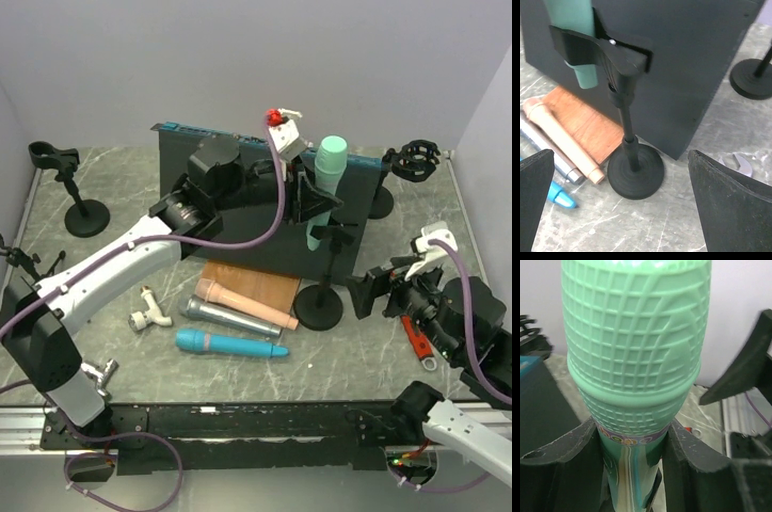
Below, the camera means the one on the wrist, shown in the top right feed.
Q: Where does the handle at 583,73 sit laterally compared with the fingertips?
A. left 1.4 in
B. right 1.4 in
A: A
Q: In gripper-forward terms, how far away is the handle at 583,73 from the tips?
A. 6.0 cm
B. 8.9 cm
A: B
